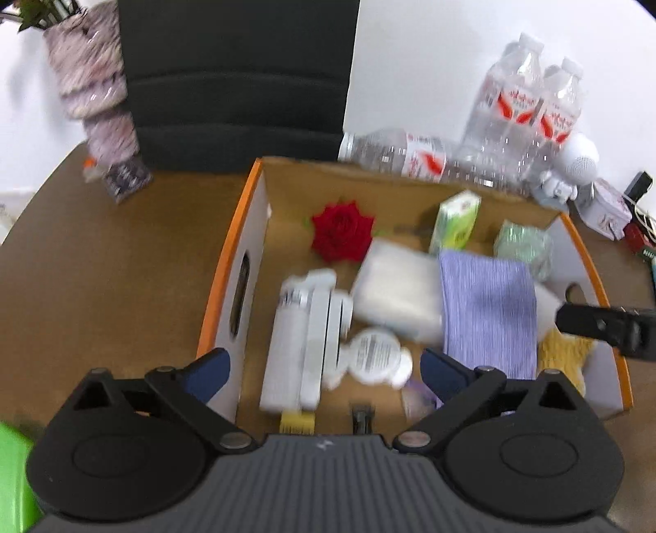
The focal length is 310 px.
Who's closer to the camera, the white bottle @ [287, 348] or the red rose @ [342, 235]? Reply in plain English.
The white bottle, it seems.
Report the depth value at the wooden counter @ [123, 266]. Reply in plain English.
Somewhere near 0.256 m.
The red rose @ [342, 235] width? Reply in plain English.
Just about 0.053 m.
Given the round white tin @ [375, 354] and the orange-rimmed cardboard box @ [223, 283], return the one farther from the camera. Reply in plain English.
It would be the round white tin.
